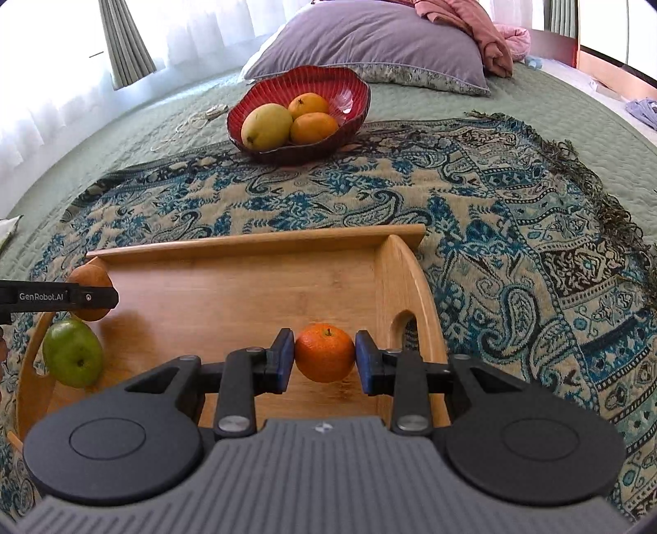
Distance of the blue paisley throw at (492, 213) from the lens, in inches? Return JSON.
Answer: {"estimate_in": 10.3}
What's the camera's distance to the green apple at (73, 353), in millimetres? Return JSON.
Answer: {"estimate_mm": 166}
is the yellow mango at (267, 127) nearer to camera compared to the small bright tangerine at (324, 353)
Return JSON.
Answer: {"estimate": false}
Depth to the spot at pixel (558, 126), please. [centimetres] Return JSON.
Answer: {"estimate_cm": 40.2}
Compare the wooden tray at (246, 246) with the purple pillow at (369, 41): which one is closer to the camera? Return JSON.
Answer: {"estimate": "wooden tray"}
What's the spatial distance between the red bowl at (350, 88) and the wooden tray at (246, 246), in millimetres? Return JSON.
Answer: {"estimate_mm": 307}
